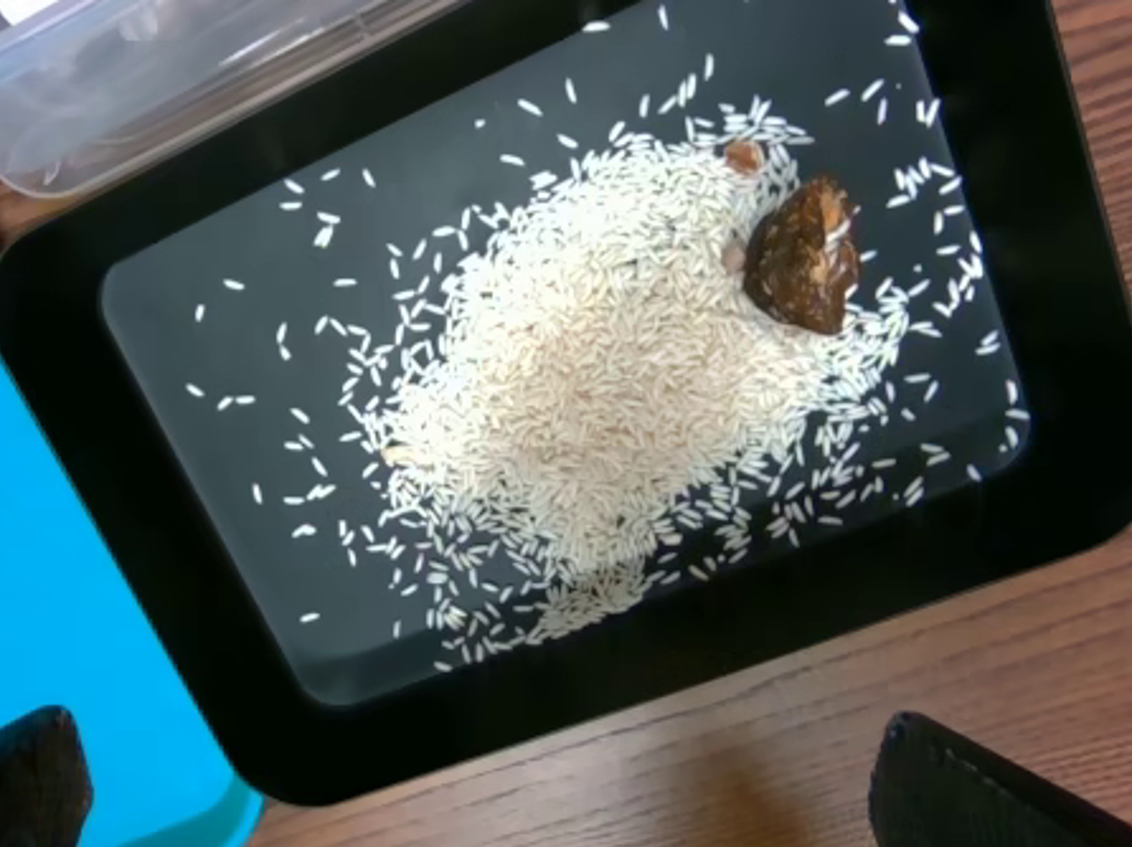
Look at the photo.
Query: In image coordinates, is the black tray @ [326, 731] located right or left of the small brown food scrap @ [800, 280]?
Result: Left.
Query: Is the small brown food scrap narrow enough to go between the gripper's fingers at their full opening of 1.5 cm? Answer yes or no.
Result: No.
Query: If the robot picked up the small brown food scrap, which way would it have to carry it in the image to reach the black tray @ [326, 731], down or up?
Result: Down.
